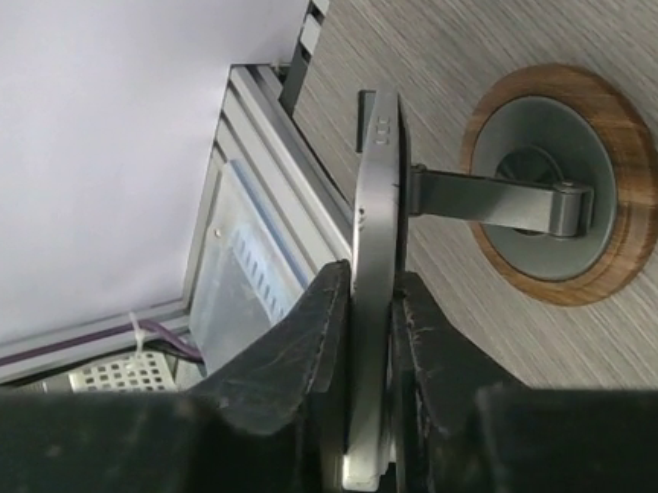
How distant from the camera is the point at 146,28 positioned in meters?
0.42

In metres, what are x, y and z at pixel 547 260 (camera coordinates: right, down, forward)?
(0.084, 0.006, 0.246)

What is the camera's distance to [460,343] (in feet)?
0.32

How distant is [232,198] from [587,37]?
1.106 feet

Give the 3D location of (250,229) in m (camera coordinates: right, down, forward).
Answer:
(-0.057, -0.014, 0.497)

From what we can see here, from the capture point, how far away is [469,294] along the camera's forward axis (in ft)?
1.00

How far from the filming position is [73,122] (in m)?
0.45

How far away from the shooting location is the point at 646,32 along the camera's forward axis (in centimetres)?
20.3

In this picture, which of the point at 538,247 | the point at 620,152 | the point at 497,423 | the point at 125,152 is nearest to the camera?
the point at 497,423

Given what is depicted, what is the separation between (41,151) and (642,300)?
1.273 feet

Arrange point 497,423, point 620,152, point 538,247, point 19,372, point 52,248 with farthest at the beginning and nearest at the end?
point 19,372 > point 52,248 > point 538,247 > point 620,152 > point 497,423

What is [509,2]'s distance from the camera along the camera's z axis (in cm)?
24.8

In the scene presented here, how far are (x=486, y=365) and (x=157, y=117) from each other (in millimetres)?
430

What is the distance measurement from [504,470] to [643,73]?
0.21m

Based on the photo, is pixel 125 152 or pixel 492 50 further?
pixel 125 152

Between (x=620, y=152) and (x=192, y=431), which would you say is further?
(x=620, y=152)

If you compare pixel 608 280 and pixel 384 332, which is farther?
pixel 608 280

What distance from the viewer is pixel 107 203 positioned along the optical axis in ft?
1.71

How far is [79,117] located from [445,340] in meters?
0.41

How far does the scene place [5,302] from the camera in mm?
550

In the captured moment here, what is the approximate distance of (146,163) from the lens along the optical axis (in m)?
0.51

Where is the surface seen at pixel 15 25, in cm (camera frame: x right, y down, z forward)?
(-17.5, -12.5, 37.7)

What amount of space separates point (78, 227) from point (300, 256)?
197mm
